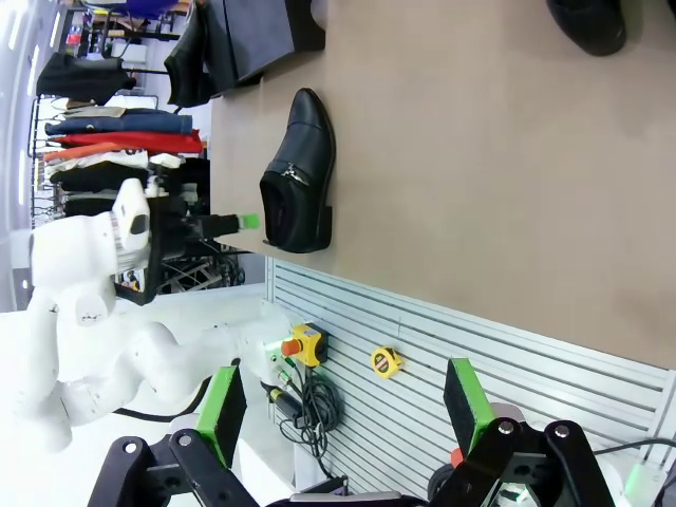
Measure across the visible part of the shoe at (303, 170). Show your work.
Real size ≈ 10.1 cm
Edge pixels: (266, 169), (330, 172)
Size in pixels = √((330 − 266)² + (172 − 169)²) = 64 px
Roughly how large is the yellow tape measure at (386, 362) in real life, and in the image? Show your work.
Real size ≈ 5.9 cm
Edge pixels: (376, 349), (394, 373)
Size in pixels = √((394 − 376)² + (373 − 349)²) = 30 px
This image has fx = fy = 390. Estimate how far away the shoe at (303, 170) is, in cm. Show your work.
Distance from the camera = focal length × real size / size in pixels = 390 × 10.1 / 64 = 61.5 cm
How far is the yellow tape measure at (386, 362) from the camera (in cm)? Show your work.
Distance from the camera = focal length × real size / size in pixels = 390 × 5.9 / 30 = 76.7 cm
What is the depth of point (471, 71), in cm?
38.7
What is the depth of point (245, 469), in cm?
115.8
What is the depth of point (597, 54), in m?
0.264
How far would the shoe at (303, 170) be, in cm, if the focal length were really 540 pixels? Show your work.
Distance from the camera = focal length × real size / size in pixels = 540 × 10.1 / 64 = 85.2 cm
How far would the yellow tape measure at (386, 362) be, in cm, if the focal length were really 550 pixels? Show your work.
Distance from the camera = focal length × real size / size in pixels = 550 × 5.9 / 30 = 108.2 cm
